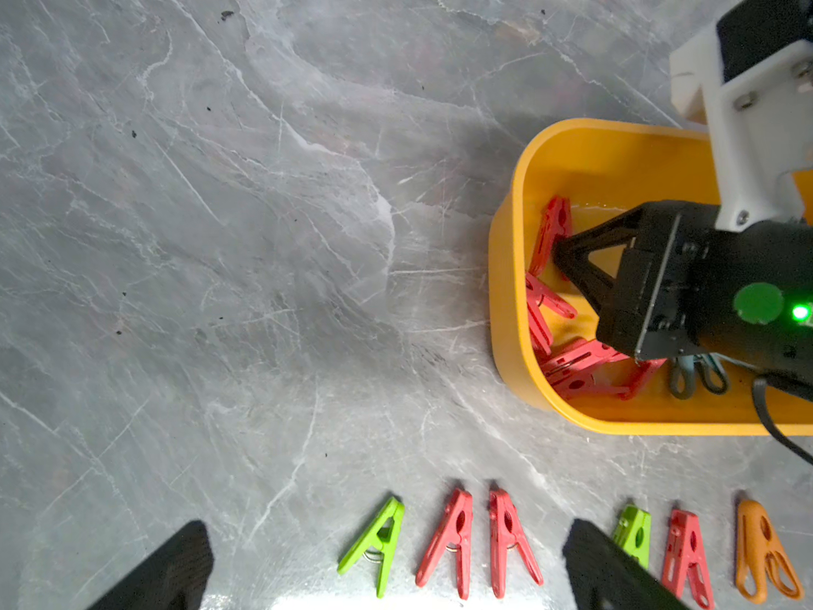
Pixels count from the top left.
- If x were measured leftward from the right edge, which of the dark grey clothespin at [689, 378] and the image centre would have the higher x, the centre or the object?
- the centre
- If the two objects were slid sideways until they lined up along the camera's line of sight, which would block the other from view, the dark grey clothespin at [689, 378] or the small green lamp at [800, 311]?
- the small green lamp
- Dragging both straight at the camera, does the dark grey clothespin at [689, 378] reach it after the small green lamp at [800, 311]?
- yes
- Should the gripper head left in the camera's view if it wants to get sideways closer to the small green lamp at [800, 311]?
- no
